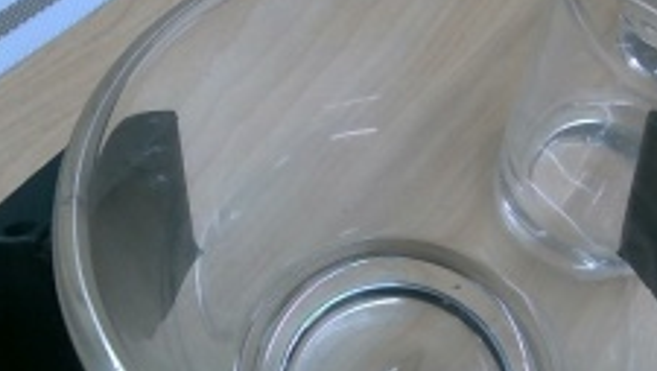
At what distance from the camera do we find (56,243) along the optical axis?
0.08 metres

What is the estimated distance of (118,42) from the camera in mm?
234

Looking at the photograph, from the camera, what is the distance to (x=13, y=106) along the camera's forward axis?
0.717 ft

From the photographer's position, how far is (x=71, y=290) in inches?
2.87

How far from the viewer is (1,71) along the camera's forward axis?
0.23 metres

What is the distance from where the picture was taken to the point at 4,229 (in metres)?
0.08

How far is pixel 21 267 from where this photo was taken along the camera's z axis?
76 millimetres

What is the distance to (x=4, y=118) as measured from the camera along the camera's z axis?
0.22m
